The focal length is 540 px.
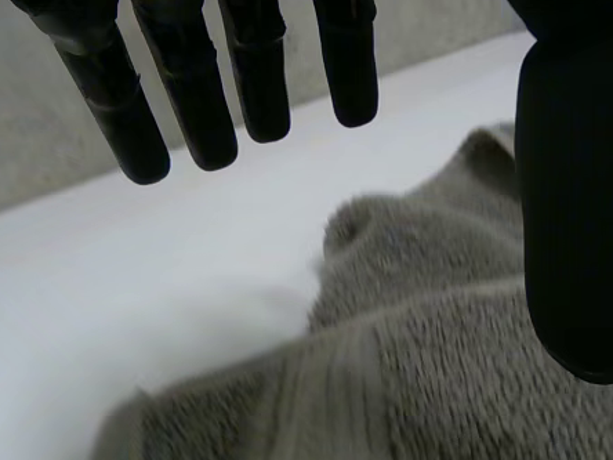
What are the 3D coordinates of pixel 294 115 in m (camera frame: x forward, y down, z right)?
(0.638, -0.132, -0.012)

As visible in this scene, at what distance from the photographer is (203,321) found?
29.9cm

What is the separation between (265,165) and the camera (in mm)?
503

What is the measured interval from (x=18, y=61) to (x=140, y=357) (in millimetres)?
346

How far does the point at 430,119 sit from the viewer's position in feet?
1.789

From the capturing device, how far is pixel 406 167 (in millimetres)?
440

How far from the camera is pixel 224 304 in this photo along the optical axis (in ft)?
1.013

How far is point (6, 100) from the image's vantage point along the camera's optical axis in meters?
0.503

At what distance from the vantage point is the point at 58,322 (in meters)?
0.327

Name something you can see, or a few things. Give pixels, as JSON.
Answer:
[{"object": "towel", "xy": [515, 441]}]

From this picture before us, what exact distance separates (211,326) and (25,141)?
1.085ft

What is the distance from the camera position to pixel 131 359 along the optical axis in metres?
0.282

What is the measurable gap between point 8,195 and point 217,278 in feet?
0.950

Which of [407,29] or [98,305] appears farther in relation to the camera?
[407,29]

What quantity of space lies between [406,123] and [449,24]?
340mm

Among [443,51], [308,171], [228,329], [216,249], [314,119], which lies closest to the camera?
[228,329]

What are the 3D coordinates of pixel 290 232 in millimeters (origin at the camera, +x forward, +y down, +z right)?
(371, 2, -10)

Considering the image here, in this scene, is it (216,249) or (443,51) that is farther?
(443,51)
